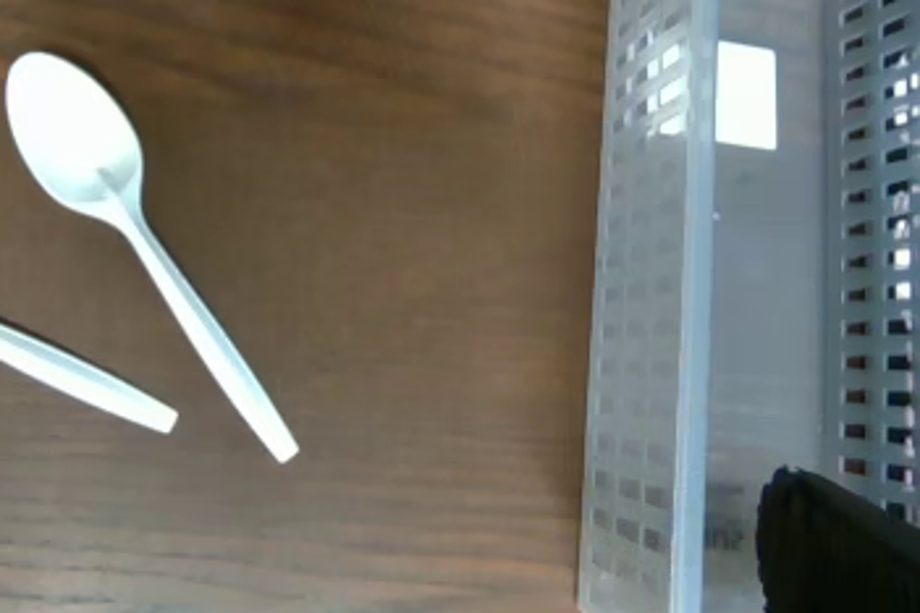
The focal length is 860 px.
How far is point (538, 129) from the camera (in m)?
0.35
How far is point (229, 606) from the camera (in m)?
0.29
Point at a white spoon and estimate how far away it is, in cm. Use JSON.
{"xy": [72, 132], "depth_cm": 30.5}
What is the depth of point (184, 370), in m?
0.30
